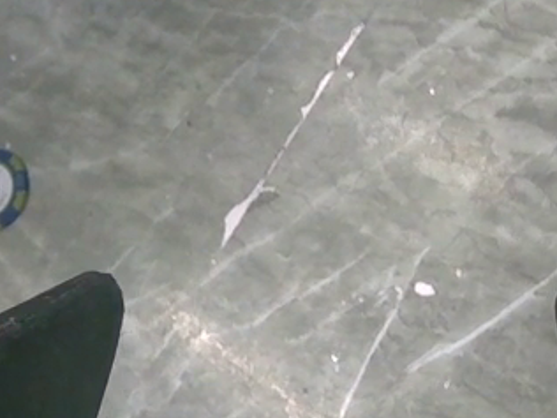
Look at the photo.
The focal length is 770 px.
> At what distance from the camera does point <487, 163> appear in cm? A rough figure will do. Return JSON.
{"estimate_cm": 30}
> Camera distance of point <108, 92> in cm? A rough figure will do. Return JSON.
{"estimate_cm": 37}
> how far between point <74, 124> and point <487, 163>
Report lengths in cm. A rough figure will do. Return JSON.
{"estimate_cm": 19}
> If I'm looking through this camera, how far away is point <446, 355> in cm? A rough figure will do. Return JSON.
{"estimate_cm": 30}
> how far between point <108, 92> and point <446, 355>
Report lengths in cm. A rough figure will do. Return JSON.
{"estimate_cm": 20}
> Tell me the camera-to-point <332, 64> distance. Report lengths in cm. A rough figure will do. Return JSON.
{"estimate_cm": 33}
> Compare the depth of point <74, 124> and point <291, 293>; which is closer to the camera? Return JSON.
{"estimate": "point <291, 293>"}
